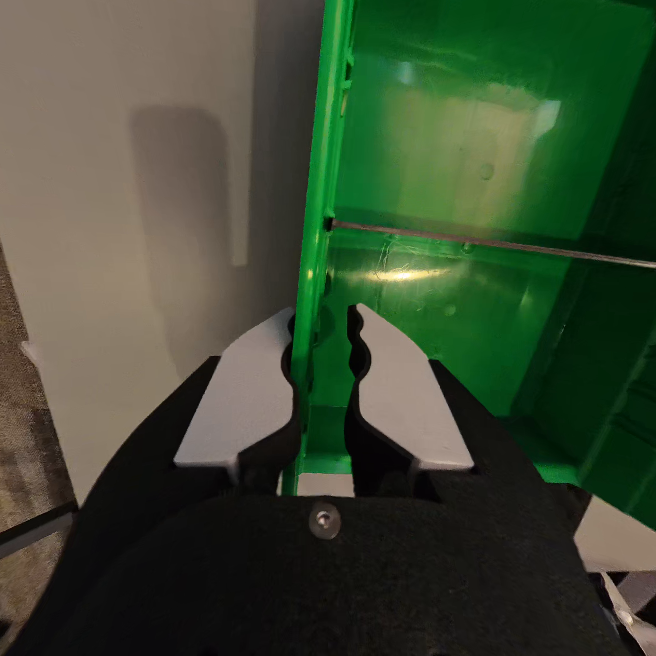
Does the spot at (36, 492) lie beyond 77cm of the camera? Yes.
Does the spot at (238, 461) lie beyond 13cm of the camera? No.
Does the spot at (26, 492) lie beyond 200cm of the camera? No.
